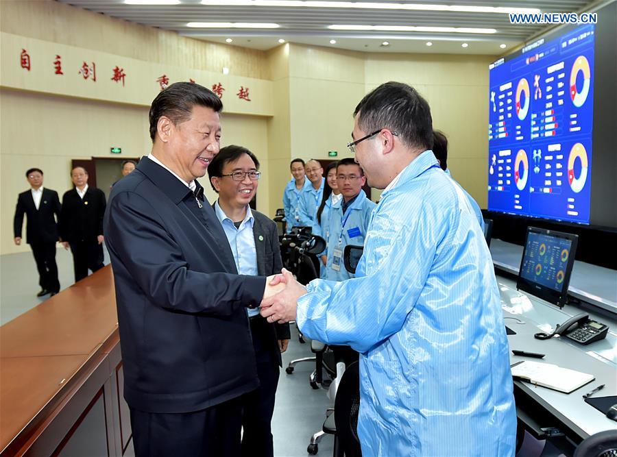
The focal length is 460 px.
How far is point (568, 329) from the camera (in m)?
2.211
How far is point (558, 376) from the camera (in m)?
1.746
